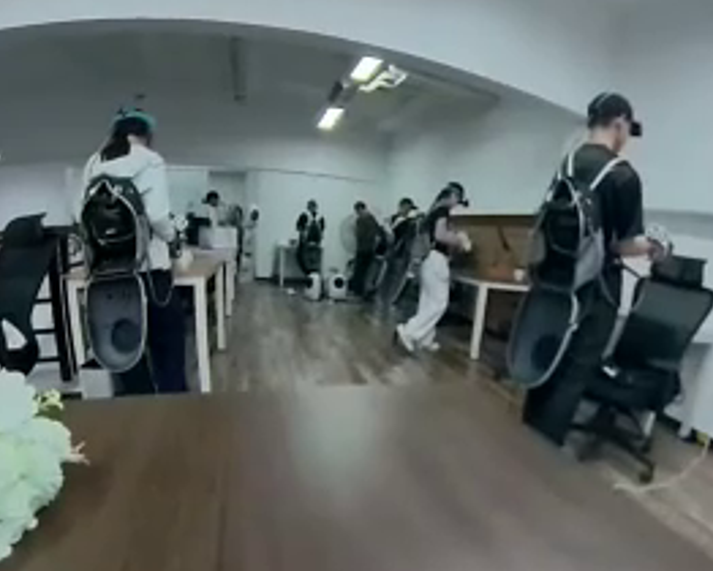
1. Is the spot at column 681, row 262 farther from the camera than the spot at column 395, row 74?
No.
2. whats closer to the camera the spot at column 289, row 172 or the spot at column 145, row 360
spot at column 145, row 360
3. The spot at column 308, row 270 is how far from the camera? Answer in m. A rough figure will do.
5.9
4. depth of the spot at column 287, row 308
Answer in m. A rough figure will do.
5.2
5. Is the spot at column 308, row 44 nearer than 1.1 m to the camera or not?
No.
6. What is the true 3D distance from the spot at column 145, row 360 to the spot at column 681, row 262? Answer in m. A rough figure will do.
2.8
